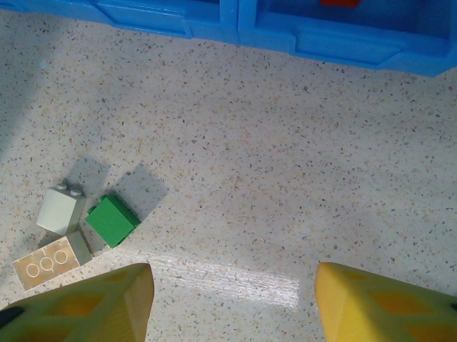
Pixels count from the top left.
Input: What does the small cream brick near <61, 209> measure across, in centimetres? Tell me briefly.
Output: 3.5 cm wide.
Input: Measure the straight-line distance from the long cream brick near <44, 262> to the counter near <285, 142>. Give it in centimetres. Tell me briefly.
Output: That's roughly 25.0 cm.
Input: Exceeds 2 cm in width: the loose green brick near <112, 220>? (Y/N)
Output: Y
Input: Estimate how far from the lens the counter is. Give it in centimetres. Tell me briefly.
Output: Close to 25.1 cm.
